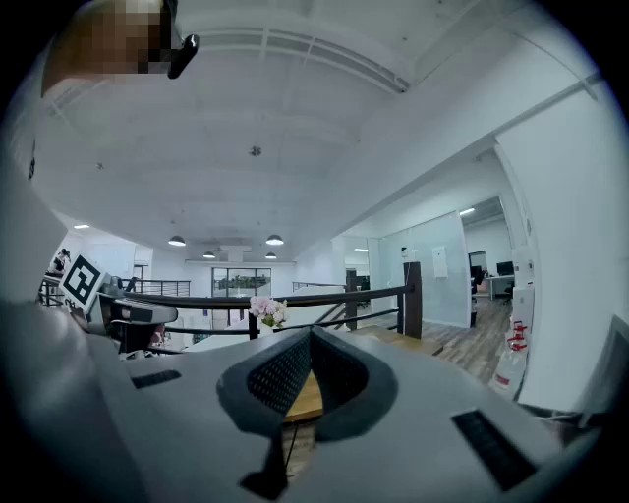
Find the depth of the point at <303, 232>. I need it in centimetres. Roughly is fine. 540 centimetres
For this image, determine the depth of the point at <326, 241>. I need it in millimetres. 3991 millimetres
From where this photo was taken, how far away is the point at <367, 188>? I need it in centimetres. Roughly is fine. 212 centimetres
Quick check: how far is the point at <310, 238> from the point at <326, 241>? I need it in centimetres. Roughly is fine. 84 centimetres
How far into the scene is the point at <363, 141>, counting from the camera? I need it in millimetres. 2103 millimetres
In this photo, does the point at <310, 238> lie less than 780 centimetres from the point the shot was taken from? yes
